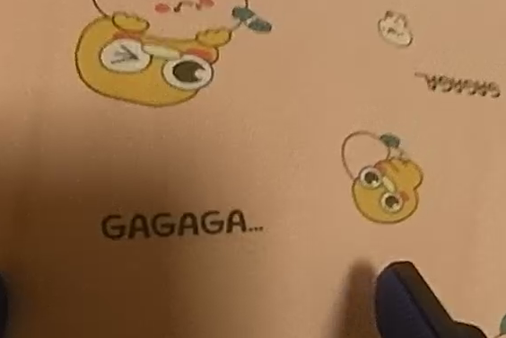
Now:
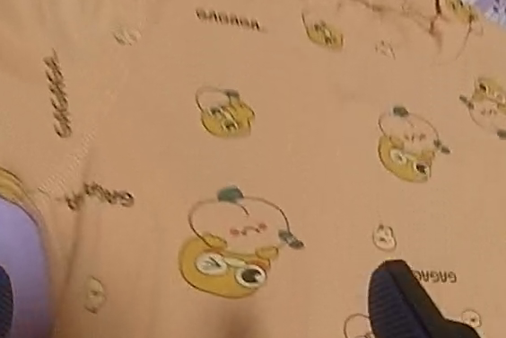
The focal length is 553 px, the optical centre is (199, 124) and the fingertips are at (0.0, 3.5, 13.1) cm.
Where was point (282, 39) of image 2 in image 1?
out of view
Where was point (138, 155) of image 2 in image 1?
out of view
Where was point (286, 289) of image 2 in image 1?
[246, 90]
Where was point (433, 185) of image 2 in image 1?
out of view
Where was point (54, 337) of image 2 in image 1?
out of view
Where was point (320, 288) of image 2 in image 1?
[301, 89]
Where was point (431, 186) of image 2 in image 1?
out of view
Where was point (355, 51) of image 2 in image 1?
out of view
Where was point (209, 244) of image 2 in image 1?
[121, 28]
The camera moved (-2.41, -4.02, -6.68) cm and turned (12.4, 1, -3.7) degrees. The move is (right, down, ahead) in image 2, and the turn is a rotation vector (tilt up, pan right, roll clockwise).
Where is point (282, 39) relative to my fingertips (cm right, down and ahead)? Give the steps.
Match in image 1: out of view, so can't triangulate
Depth by eye ≈ 27.1 cm
Right of the camera = (x - centre x) · depth / focal length = (282 - 199) · 27.1 / 553 = 4.1 cm
Down from the camera = (y - centre y) · depth / focal length = (39 - 124) · 27.1 / 553 = -4.2 cm
Offset = (right, down, depth) - fingertips = (4.1, -4.2, 27.1) - (0.0, 3.5, 13.1) = (4.1, -7.7, 14.0) cm
Between the fingers? no
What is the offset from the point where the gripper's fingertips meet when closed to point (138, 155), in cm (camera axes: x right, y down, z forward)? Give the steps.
Match in image 1: out of view, so can't triangulate
Depth by eye ≈ 21.1 cm
Right of the camera = (x - centre x) · depth / focal length = (138 - 199) · 21.1 / 553 = -2.3 cm
Down from the camera = (y - centre y) · depth / focal length = (155 - 124) · 21.1 / 553 = 1.2 cm
Offset = (right, down, depth) - fingertips = (-2.3, 1.2, 21.1) - (0.0, 3.5, 13.1) = (-2.3, -2.3, 8.0) cm
Between the fingers? no
